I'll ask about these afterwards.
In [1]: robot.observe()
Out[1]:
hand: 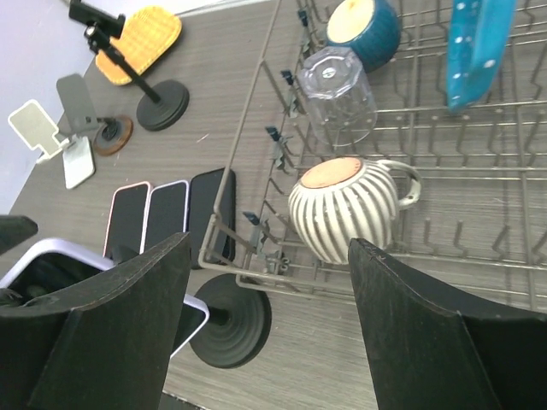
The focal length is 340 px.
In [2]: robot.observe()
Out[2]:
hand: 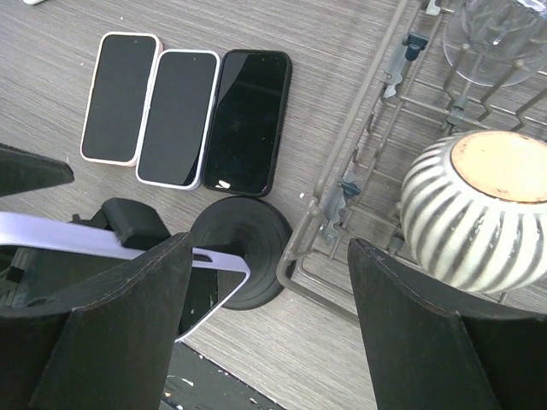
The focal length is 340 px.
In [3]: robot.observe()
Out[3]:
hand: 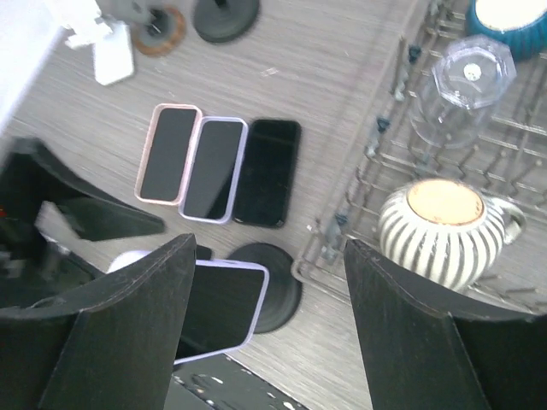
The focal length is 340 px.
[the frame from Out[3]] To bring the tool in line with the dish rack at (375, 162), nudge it right.
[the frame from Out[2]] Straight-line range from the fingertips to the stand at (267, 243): 17.0 cm.
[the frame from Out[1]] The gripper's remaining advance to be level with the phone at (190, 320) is 2.3 cm.
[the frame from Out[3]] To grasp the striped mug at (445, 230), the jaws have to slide right.
